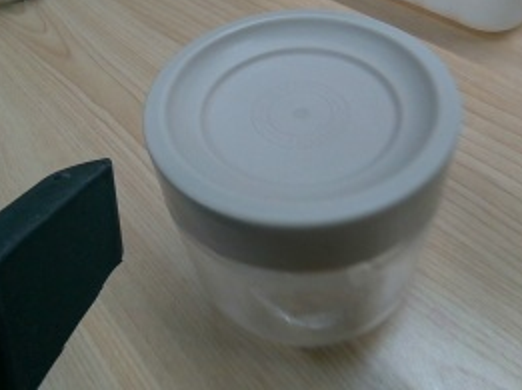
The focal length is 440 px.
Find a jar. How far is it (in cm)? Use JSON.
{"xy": [303, 177], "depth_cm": 10.0}
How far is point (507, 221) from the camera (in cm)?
18.0
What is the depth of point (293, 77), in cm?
12.4
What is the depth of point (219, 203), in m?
0.089
